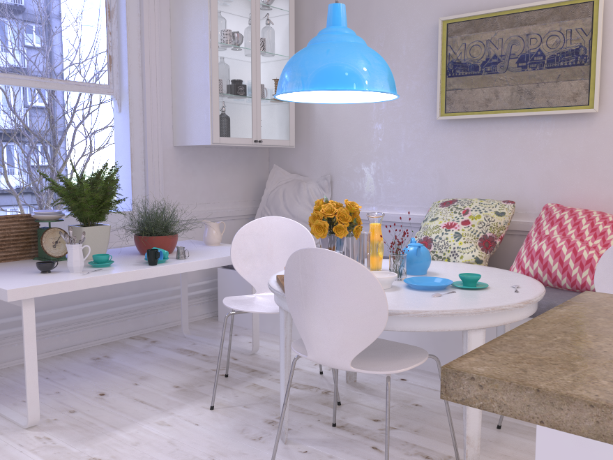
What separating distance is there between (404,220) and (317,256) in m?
2.27

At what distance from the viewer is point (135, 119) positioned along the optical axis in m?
4.07

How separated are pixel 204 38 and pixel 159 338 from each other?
194 centimetres

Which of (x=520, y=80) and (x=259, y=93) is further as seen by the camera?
(x=259, y=93)

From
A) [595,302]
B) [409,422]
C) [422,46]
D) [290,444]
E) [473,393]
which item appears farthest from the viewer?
[422,46]

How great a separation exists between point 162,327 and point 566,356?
3.64 m

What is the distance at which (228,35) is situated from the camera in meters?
4.06

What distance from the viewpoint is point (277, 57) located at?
442cm

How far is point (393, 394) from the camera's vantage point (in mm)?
3005

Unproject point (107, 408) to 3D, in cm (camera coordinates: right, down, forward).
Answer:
(-91, 82, 285)

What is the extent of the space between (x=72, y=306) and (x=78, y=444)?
1380mm

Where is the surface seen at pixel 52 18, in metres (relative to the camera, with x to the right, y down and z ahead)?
(-1.51, -1.26, 3.72)

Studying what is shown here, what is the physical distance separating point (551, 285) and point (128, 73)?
9.38 feet

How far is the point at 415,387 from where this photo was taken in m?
3.10

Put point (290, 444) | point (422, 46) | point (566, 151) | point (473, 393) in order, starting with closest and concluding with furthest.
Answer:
point (473, 393) → point (290, 444) → point (566, 151) → point (422, 46)

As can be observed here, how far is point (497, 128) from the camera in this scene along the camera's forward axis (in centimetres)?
374

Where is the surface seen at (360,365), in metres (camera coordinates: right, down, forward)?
(0.18, 0.47, 2.12)

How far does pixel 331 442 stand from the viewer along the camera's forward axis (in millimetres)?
2482

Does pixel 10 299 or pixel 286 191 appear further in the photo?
pixel 286 191

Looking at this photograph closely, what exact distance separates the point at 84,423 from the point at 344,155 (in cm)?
259

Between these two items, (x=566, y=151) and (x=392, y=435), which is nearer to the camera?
(x=392, y=435)

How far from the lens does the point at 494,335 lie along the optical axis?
306 cm

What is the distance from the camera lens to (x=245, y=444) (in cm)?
247
